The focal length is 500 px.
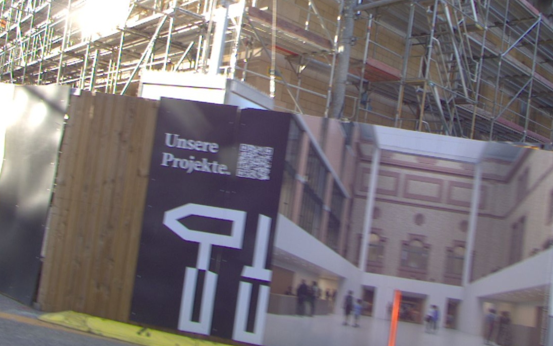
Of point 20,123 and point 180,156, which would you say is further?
point 20,123

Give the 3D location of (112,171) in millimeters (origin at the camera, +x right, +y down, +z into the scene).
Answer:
(-1490, -12, 4568)

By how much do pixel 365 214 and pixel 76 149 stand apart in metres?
2.70

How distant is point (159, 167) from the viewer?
14.7 ft

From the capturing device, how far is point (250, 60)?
39.1ft

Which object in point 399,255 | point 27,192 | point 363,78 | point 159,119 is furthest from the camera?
point 363,78

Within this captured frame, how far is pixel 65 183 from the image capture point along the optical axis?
464cm

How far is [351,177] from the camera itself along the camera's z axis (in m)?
4.32

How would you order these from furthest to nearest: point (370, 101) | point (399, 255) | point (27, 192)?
point (370, 101)
point (27, 192)
point (399, 255)

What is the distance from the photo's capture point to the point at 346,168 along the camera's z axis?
4.31m

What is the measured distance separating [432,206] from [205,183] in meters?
1.99

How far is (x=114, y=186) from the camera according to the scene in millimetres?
4542

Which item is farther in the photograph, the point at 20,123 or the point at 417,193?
the point at 20,123

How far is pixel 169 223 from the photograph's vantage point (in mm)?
4452

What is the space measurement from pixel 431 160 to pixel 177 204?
2260mm

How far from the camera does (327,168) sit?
4.31 metres

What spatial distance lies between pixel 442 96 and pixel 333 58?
4394 mm

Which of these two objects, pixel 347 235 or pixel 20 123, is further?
pixel 20 123

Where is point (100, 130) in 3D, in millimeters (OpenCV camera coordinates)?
(-1612, -372, 4600)

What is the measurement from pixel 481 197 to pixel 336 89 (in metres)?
6.80

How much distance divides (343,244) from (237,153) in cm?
119

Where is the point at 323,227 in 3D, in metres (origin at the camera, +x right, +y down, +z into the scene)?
(0.41, 0.45, 4.30)

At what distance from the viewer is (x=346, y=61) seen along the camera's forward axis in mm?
10794
